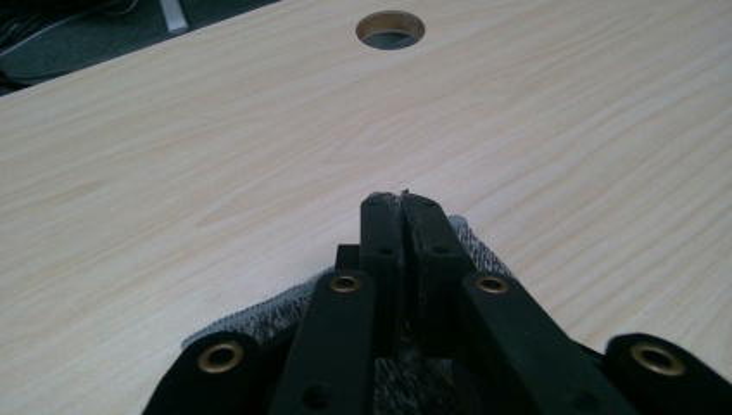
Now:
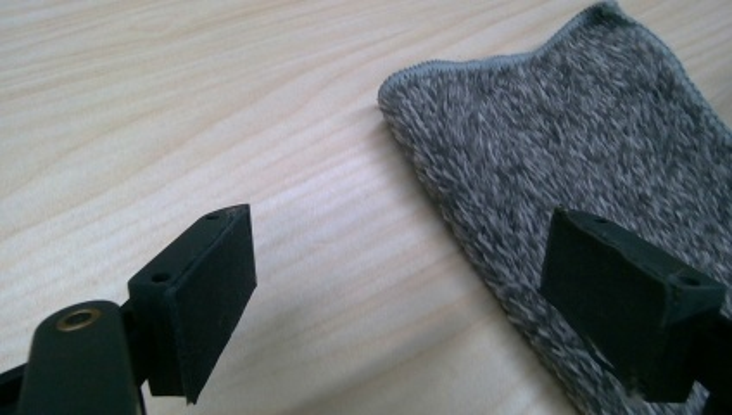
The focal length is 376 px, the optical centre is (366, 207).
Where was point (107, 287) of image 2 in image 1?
out of view
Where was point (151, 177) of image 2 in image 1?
out of view
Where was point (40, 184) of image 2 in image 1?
out of view
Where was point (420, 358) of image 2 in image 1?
out of view
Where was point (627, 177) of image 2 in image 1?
out of view
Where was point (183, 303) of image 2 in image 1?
on the gripper
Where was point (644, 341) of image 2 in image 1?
on the gripper
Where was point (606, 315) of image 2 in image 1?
on the gripper
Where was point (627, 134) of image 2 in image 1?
out of view
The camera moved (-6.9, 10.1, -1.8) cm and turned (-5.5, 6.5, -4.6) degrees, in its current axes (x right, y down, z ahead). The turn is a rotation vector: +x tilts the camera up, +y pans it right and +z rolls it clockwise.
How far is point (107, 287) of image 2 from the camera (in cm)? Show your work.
Same point in image 1: out of view, so can't triangulate
Depth by eye ~ 11.5 cm
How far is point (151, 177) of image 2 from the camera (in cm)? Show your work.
Same point in image 1: out of view, so can't triangulate
Depth by eye ~ 13.4 cm
